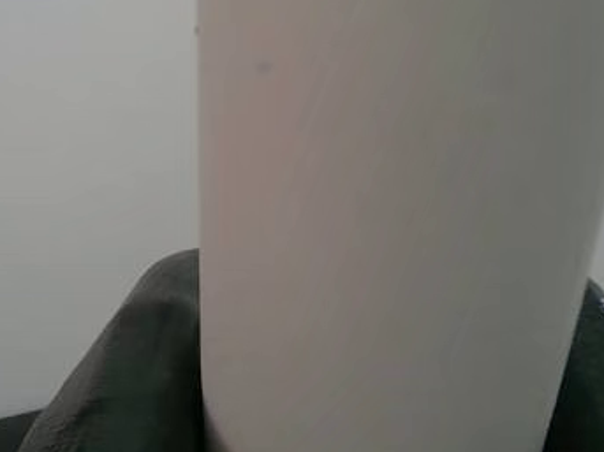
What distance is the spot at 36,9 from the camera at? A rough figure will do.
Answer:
Around 21 inches.
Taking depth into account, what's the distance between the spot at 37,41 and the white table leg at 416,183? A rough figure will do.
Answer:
Around 21 inches.
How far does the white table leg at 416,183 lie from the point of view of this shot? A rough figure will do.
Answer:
Around 2 inches.
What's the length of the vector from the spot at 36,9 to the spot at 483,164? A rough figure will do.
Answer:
Around 21 inches.
